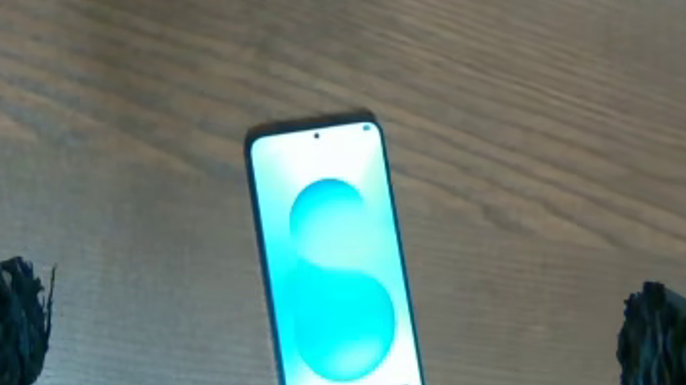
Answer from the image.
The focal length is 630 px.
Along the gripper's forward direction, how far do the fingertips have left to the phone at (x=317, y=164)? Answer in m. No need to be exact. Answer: approximately 0.21 m
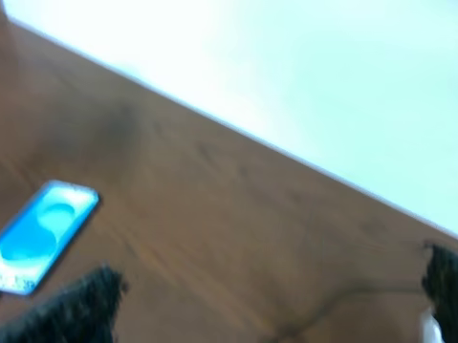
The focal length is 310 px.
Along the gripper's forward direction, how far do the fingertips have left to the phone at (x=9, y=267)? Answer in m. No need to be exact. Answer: approximately 0.20 m
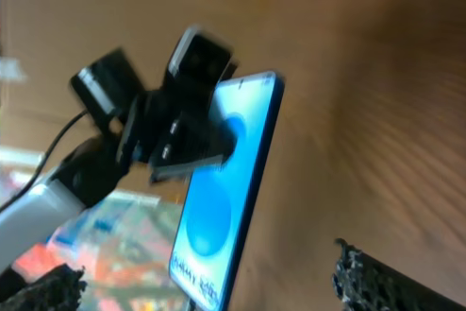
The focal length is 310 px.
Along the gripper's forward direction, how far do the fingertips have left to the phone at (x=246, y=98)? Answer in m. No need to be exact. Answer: approximately 0.13 m
